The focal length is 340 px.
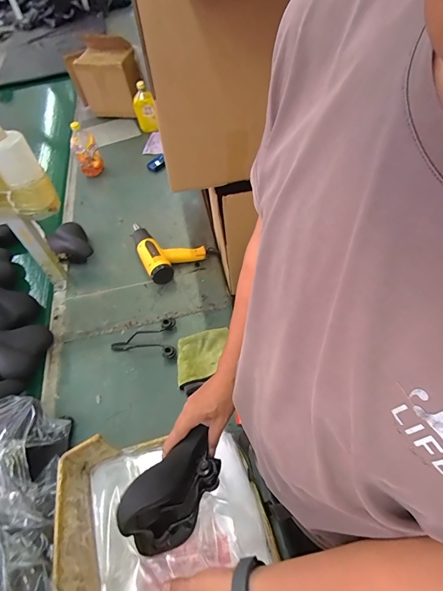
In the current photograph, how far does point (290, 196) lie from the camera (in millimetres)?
262

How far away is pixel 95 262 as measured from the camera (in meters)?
1.136

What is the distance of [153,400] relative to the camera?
0.840 m

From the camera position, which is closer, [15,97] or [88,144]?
[88,144]

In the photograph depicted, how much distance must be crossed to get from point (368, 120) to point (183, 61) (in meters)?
0.468

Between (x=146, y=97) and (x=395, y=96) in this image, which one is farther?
(x=146, y=97)

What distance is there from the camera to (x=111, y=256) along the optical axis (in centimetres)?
113.6

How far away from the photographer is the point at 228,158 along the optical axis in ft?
2.413

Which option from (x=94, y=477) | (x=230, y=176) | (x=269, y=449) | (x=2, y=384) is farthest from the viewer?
(x=2, y=384)

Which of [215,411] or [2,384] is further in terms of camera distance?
[2,384]

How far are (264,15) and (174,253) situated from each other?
64.2 centimetres

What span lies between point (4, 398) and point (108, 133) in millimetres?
1269

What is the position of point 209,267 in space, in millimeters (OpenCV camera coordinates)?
(-38, -91, 1087)

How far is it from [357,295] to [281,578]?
1.201 feet

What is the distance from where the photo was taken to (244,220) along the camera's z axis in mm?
789

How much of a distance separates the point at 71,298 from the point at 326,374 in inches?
38.58

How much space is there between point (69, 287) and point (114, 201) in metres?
0.426

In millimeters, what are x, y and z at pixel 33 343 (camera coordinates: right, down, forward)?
(-525, 134, 947)

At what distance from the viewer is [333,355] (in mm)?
234

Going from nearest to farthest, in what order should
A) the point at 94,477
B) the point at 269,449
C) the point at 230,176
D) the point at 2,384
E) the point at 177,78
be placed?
the point at 269,449
the point at 177,78
the point at 94,477
the point at 230,176
the point at 2,384

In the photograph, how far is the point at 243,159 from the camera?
29.60 inches

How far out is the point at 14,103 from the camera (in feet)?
7.521

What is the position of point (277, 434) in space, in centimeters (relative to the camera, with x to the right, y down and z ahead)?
(6.0, 14.8, 35.9)
